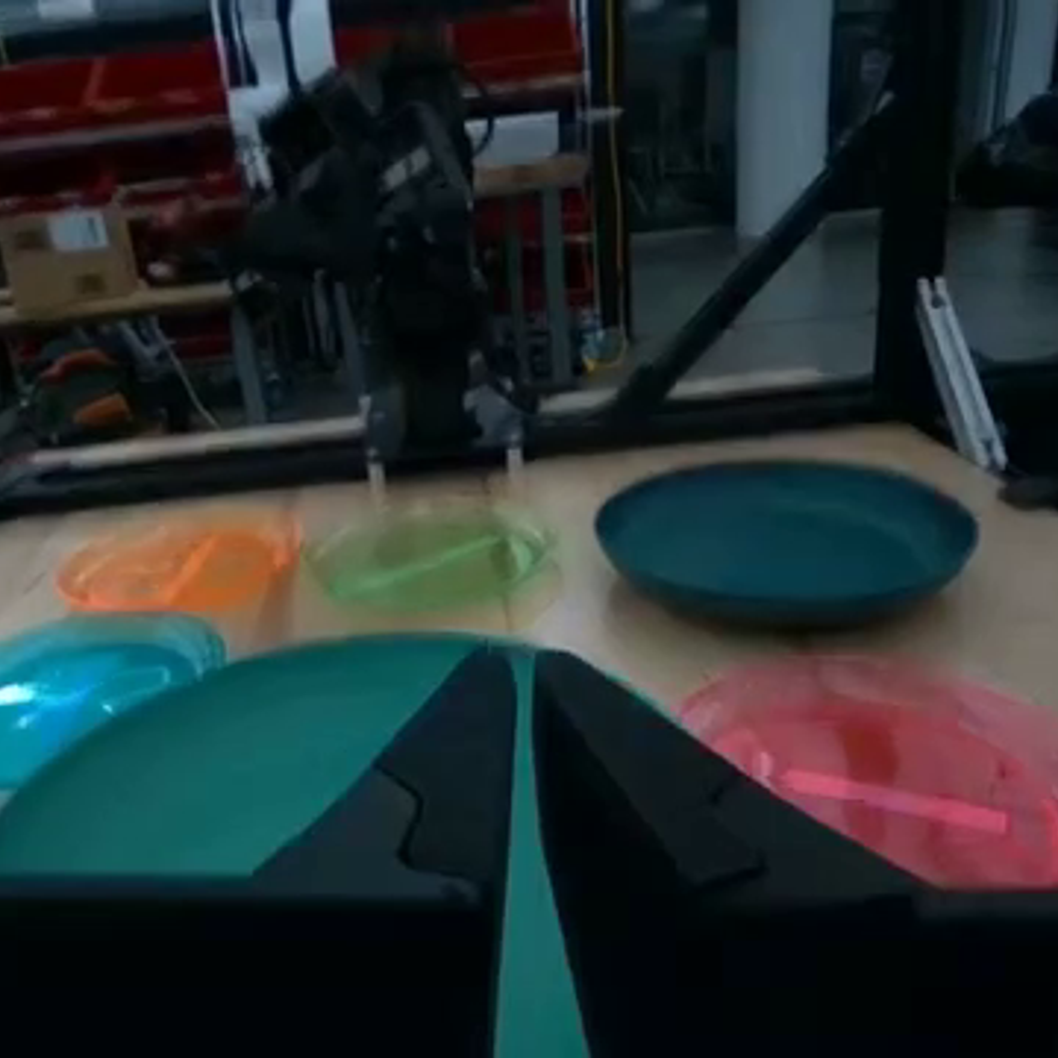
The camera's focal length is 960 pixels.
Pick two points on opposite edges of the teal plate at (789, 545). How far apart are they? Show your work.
Real size ~ 18.7 cm
Edges: (603, 545), (974, 545)
Size in pixels = 974 - 603 = 371 px
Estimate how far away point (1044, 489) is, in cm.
57.3
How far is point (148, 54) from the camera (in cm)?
350.0
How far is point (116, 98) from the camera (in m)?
3.50
